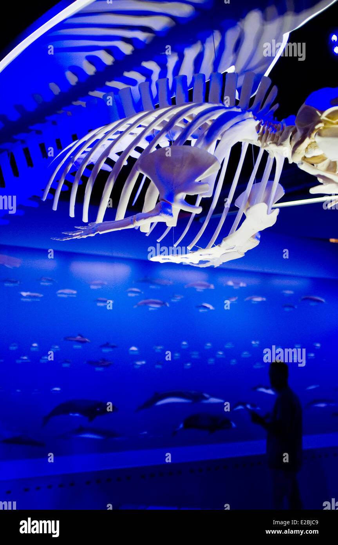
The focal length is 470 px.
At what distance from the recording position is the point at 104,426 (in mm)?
5422

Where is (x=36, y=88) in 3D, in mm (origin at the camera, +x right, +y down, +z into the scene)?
(-875, -1209, 3080)

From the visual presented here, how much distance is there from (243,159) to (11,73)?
59.9 inches

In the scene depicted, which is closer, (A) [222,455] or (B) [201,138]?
(B) [201,138]

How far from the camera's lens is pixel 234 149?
5.24 metres

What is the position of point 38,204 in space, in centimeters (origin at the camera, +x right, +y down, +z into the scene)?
(-149, -78, 537)

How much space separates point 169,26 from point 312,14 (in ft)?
2.73

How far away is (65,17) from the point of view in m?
2.42

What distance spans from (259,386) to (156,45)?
4782mm

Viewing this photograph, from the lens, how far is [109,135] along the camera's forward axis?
2652 mm

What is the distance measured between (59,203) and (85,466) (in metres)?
2.99

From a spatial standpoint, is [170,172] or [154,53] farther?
[154,53]

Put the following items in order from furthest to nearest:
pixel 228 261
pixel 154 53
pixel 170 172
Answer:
pixel 228 261, pixel 154 53, pixel 170 172

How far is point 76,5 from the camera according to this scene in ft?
7.66

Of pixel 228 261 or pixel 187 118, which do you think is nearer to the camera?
pixel 187 118

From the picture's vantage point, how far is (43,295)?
5254 mm

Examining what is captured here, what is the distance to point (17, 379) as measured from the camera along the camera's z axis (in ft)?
16.5

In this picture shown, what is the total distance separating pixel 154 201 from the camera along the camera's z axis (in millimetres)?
2555

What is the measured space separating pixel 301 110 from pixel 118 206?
112cm

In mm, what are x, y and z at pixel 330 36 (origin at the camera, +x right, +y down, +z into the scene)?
(1242, -1814, 3598)

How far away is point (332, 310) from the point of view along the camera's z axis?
6.86m

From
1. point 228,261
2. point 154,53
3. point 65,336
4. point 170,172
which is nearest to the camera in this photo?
point 170,172

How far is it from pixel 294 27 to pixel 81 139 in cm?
145
